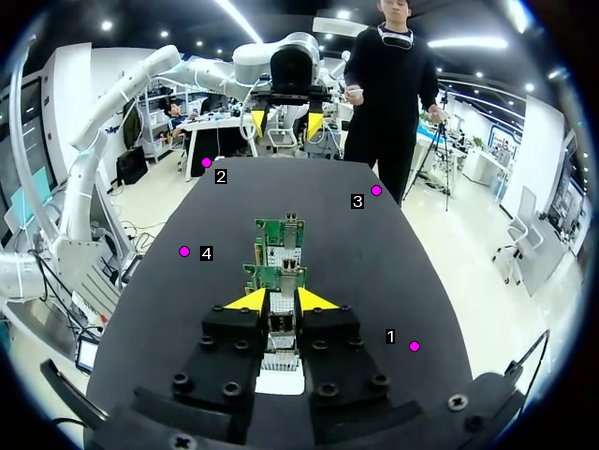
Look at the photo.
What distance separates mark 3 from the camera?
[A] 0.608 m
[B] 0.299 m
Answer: [A]
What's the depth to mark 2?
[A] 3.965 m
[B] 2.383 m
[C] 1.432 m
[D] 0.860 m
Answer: [B]
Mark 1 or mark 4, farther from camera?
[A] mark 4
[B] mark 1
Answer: [A]
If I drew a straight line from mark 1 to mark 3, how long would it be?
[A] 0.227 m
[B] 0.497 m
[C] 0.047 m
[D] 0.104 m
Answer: [B]
